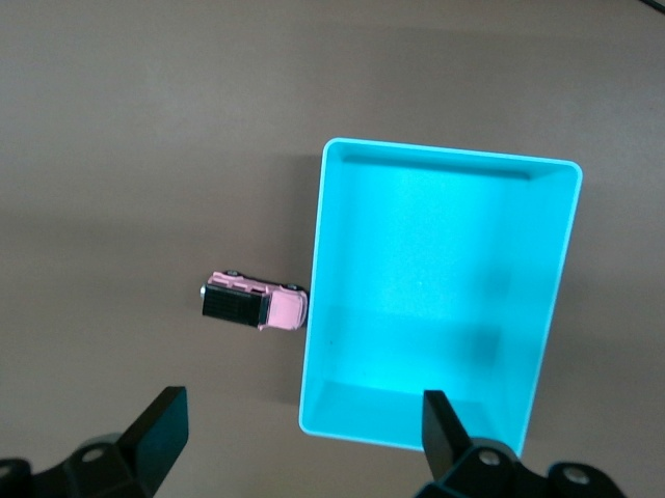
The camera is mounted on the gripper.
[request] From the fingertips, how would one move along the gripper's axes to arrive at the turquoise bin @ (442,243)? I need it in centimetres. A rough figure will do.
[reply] Travel 14 centimeters right, 3 centimeters up and 33 centimeters forward.
